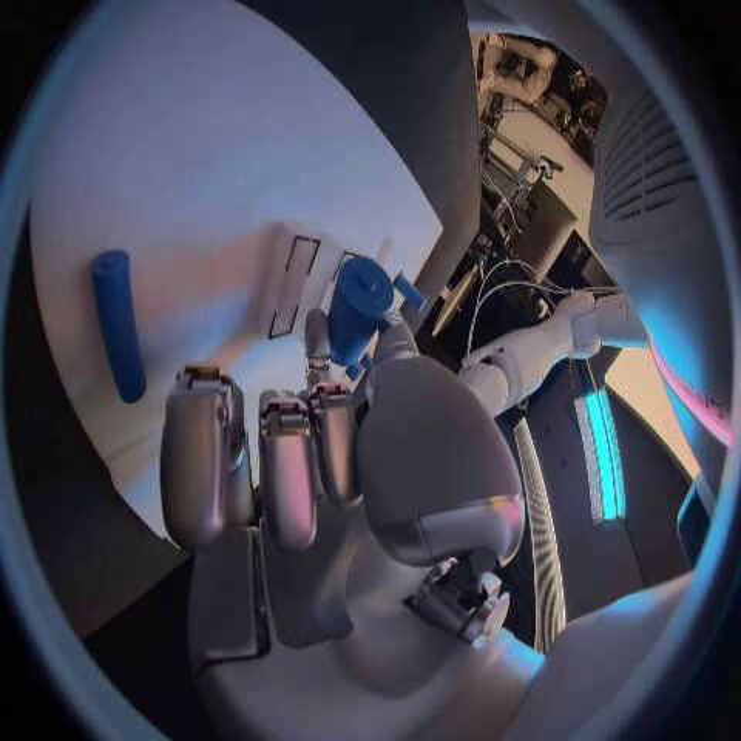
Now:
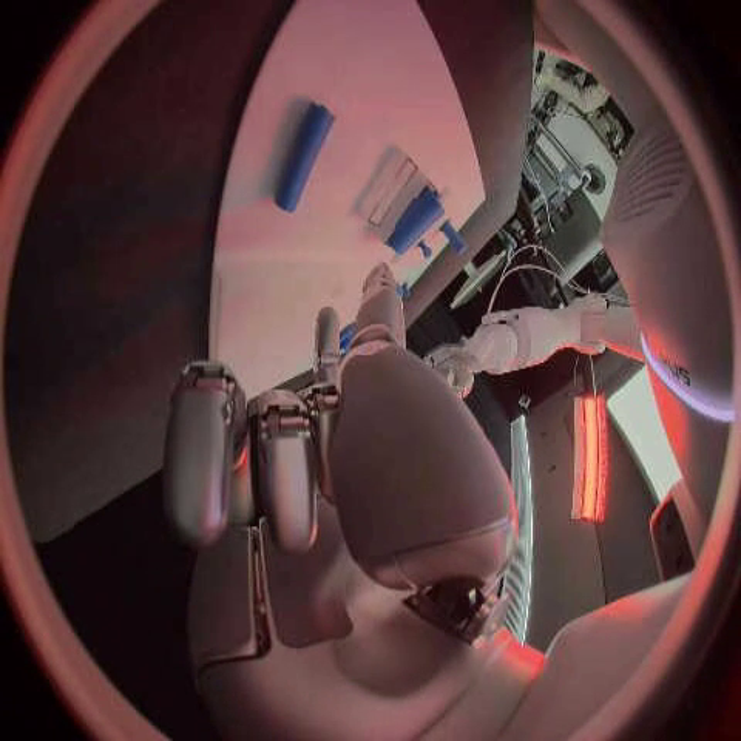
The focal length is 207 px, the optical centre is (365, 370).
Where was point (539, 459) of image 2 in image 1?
[547, 455]
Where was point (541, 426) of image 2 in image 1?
[543, 423]
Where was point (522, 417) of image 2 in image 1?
[523, 420]
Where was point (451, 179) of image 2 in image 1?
[391, 228]
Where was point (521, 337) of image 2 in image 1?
[509, 372]
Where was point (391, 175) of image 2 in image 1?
[282, 269]
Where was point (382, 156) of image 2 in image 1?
[262, 249]
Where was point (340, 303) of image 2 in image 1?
hidden
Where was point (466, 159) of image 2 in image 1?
[406, 194]
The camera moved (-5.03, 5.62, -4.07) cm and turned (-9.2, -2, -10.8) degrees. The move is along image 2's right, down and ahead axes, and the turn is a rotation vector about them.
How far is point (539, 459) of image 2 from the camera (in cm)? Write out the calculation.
In image 1: (547, 455)
Lens distortion: too large to triangulate
Depth by eye ≈ 193.2 cm
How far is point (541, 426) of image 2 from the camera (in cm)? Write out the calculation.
In image 1: (543, 423)
Lens distortion: too large to triangulate
Depth by eye ≈ 216.6 cm
